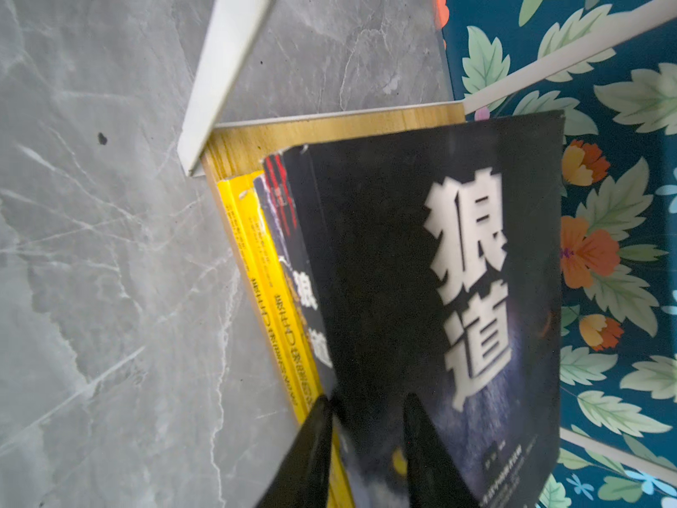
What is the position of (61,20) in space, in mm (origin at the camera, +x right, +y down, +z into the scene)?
(-111, -88, 124)

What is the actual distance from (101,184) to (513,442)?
0.231 metres

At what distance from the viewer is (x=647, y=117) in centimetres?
19.4

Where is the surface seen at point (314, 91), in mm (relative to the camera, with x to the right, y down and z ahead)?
(-15, -101, 188)

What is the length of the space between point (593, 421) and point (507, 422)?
268 mm

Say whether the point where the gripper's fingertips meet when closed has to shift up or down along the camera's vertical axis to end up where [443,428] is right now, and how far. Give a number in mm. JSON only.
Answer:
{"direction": "down", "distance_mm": 18}

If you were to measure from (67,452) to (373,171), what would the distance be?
161 millimetres

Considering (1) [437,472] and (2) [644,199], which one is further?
(2) [644,199]

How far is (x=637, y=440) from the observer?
0.270 m

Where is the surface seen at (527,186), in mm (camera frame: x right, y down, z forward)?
(92, -31, 129)

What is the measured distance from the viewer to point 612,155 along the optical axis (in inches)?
8.51

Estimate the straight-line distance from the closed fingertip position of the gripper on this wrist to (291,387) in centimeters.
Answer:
4.7

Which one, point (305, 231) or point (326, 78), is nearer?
point (305, 231)

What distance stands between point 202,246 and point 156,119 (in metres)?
0.059

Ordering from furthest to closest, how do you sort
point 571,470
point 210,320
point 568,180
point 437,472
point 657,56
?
point 571,470
point 568,180
point 657,56
point 210,320
point 437,472

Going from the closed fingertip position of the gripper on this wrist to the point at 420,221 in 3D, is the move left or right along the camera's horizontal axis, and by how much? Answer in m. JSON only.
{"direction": "right", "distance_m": 0.020}

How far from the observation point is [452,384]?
0.375ft

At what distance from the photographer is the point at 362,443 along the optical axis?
91 millimetres

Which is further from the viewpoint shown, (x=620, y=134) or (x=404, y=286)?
(x=620, y=134)

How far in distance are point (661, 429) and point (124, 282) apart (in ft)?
1.466

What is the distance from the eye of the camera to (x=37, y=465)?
0.125 metres

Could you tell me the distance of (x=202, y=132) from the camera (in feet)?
0.315

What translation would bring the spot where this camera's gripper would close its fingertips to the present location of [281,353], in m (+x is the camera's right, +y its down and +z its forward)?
(-0.032, -0.007, 0.033)

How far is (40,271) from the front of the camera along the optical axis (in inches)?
4.88

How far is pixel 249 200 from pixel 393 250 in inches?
2.17

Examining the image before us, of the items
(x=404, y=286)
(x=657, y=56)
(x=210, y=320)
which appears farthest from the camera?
(x=657, y=56)

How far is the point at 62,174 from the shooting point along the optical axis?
126 mm
